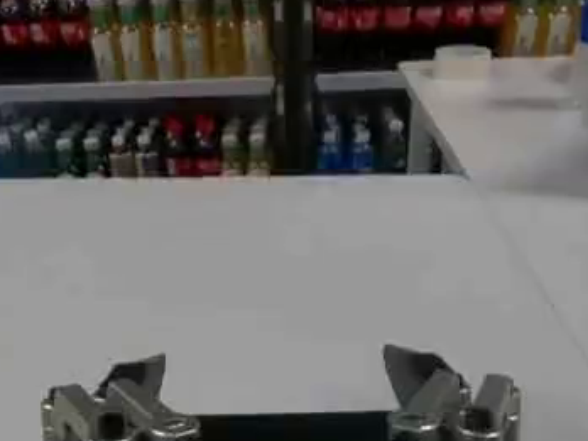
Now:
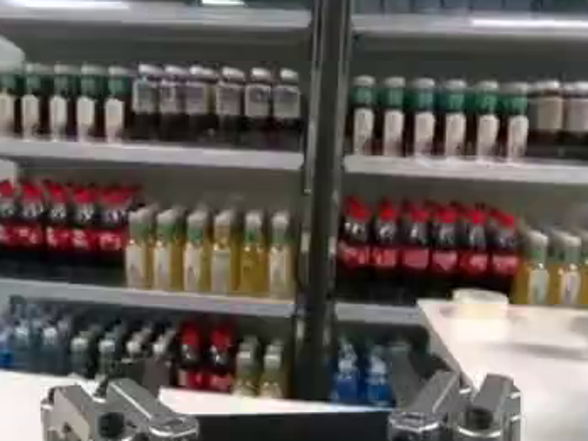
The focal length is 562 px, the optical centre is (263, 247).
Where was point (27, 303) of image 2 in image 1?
[2, 109]
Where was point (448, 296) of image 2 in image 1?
[431, 56]
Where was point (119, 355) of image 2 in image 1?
[105, 150]
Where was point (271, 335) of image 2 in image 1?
[254, 113]
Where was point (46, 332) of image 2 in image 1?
[27, 136]
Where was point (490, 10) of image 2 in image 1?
out of view
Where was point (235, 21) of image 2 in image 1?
out of view
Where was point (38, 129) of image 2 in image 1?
out of view
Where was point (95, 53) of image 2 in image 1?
out of view
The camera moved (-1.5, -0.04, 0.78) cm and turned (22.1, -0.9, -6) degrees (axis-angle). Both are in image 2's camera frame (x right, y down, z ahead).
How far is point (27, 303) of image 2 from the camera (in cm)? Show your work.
Match in image 1: (2, 109)
Lens distortion: small
Corrected for the turn = (2, 109) rotated by (-22.1, 0.9, 6) degrees = (24, 304)
Parallax in x = 24 - 27 = -3 px, too small to triangulate
Depth ≈ 170.9 cm
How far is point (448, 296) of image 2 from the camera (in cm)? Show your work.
Match in image 1: (431, 56)
Lens distortion: small
Corrected for the turn = (431, 56) rotated by (-22.1, 0.9, 6) degrees = (440, 297)
Parallax in x = 440 - 448 = -8 px, too small to triangulate
Depth ≈ 137.8 cm
